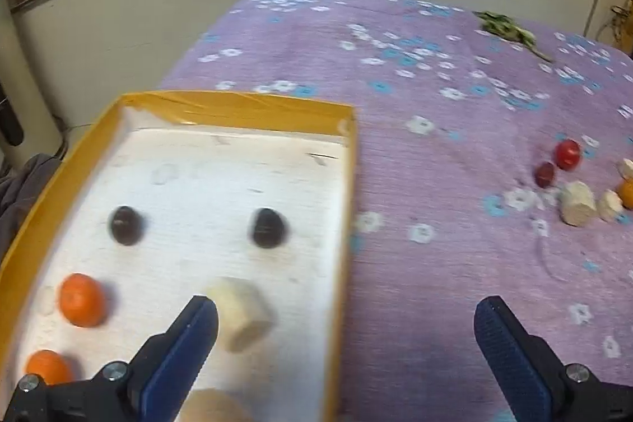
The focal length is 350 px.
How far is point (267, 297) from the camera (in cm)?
20.5
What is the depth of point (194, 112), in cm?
28.6
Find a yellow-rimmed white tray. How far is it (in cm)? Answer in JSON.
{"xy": [196, 162], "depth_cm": 27.4}
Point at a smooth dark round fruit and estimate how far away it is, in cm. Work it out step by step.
Pixel: (270, 230)
Edge pixels: (265, 248), (273, 210)
Size in pixels = sqrt((273 - 265)^2 + (248 - 210)^2) = 39 px
Physical size ≈ 2.6 cm
Depth = focal length * physical size / size in pixels = 350 * 2.6 / 39 = 23.3 cm
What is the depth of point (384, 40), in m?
0.450
